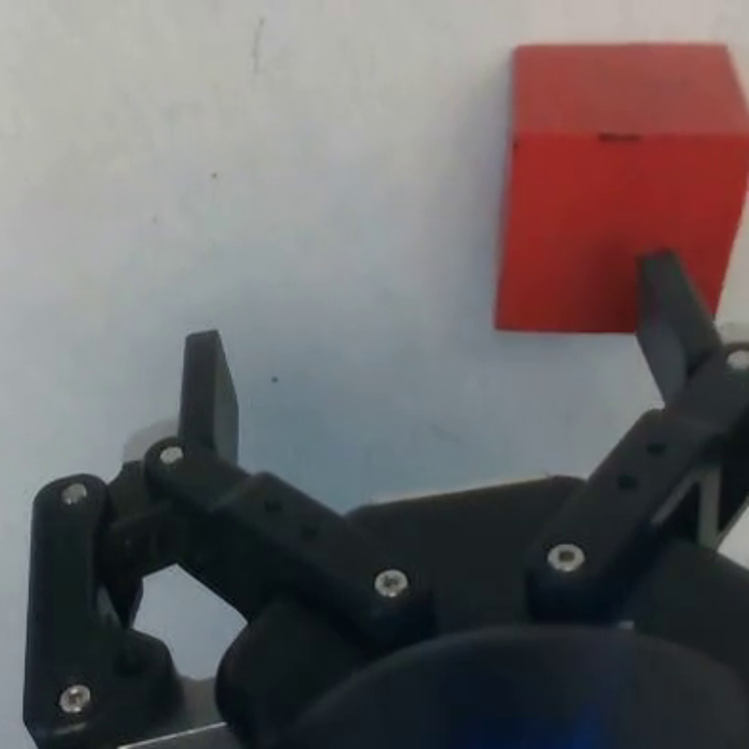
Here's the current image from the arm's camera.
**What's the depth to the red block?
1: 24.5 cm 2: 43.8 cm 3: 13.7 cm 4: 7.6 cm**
1

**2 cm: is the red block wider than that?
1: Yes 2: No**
1

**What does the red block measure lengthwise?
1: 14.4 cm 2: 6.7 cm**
2

